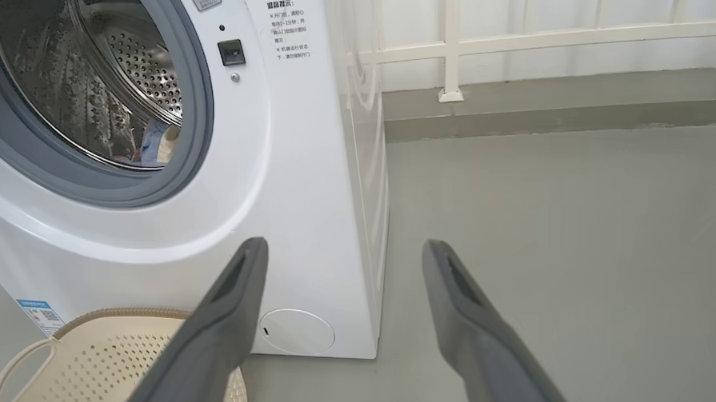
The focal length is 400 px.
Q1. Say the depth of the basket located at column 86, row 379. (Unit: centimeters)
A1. 52.7 centimeters

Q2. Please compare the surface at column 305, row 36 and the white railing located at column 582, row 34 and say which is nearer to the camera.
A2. the surface at column 305, row 36

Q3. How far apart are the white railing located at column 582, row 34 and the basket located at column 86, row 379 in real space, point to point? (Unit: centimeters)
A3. 118.6 centimeters

